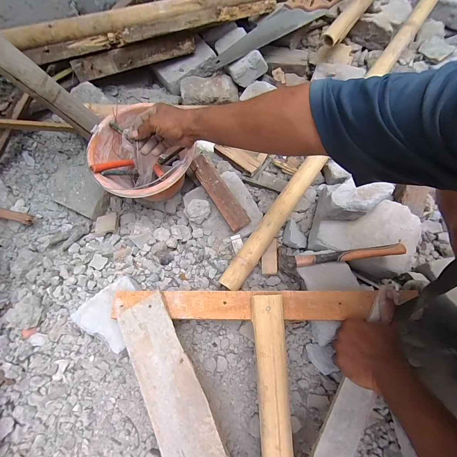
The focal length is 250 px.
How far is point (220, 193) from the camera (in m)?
0.69
